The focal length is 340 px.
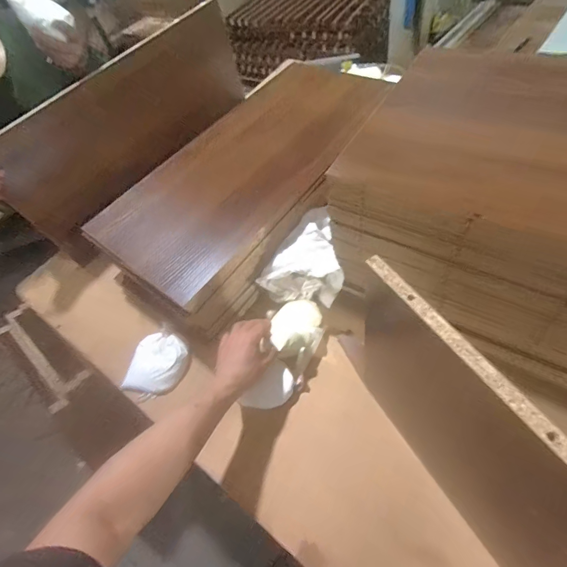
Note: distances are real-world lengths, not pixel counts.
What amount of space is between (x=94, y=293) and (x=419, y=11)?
7.474ft

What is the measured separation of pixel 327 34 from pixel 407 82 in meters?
2.291

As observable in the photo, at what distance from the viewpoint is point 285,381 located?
23.55 inches

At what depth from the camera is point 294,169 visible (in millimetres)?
688

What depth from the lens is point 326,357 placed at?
64.6 cm

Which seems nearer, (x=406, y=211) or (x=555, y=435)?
(x=555, y=435)

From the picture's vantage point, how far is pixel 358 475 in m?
0.547

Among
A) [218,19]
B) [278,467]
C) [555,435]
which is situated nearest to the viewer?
[555,435]

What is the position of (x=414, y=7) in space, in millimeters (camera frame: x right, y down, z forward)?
(722, -1524, 1892)

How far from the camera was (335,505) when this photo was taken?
20.73 inches

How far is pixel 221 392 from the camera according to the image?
0.494 meters

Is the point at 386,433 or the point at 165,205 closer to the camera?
the point at 386,433

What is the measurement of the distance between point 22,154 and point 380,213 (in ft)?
2.479

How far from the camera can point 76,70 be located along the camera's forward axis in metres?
0.767

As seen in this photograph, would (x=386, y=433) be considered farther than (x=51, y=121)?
No

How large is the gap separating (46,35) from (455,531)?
1.122 metres

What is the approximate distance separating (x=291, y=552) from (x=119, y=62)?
39.75 inches

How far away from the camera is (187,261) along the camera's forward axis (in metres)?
0.601

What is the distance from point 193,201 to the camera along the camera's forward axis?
2.251 feet

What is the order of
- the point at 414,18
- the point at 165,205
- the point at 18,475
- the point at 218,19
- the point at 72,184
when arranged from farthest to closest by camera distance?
the point at 414,18
the point at 18,475
the point at 218,19
the point at 72,184
the point at 165,205

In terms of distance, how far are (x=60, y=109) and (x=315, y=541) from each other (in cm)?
94.5

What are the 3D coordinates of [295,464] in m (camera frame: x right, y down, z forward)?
(0.020, 0.297, 0.563)

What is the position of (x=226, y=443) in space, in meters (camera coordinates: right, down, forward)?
(-0.096, 0.271, 0.579)
